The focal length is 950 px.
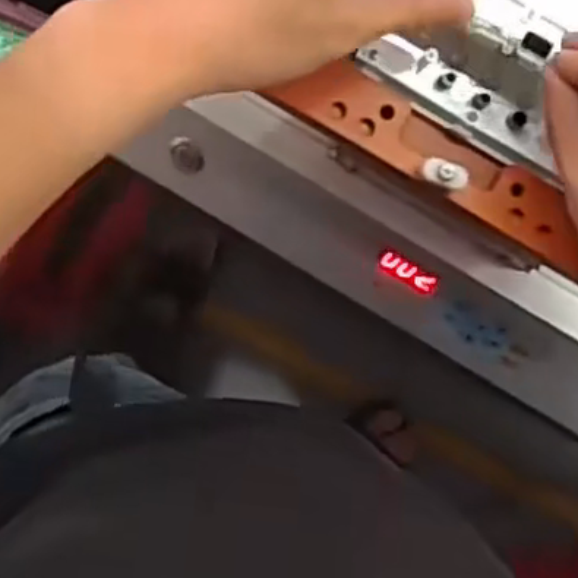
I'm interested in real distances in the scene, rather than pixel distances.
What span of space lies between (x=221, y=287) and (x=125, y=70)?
1.075 metres

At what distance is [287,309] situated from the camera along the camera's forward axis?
55.37 inches

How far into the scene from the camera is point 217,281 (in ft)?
4.580

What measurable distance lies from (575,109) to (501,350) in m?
0.171

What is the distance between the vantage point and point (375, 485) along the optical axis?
369 mm

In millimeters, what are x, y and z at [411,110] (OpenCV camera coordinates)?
(57, -83, 436)

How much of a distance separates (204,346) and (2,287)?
433 millimetres

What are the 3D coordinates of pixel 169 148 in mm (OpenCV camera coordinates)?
(-65, -76, 508)

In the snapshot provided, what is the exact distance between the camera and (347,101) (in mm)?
434

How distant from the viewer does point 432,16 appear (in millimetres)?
380

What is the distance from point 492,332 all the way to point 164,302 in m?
0.902

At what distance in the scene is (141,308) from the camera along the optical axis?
136.3cm

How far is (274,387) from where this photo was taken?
56.33 inches

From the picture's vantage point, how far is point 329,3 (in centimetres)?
35.4

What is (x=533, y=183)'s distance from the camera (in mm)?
441

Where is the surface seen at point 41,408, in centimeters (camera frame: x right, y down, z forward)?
(-16.2, 7.8, 62.4)
